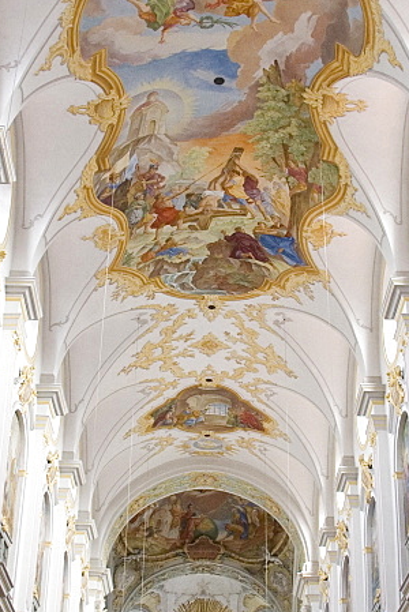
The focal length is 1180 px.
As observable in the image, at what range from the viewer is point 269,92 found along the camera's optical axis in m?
20.1

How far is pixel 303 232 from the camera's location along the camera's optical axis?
22.9 metres

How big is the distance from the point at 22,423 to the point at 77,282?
133 inches

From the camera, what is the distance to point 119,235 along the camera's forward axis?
23.2 meters

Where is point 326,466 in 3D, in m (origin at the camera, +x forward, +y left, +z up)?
(29.62, -3.07, -4.05)

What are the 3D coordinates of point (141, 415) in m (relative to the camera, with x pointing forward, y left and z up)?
(30.46, 1.64, -2.82)

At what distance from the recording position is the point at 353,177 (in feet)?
67.2

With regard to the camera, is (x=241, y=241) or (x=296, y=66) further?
(x=241, y=241)

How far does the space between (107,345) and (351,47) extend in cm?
1041

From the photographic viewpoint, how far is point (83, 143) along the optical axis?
20387mm

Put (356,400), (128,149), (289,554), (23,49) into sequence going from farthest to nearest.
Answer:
(289,554) → (356,400) → (128,149) → (23,49)

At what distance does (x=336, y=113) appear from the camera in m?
19.8

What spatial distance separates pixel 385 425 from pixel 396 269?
3.61m

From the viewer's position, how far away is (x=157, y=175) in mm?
22037

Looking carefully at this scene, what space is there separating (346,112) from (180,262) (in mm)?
6135

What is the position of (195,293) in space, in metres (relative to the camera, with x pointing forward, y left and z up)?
(25.74, 0.19, 0.26)

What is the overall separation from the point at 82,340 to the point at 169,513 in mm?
13045

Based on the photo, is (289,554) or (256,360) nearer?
(256,360)

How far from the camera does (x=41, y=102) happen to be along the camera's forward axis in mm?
19544

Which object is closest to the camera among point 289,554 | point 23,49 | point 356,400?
point 23,49

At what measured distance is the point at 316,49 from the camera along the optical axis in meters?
19.0

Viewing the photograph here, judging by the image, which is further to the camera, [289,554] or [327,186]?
[289,554]

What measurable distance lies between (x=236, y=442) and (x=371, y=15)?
17.0 meters
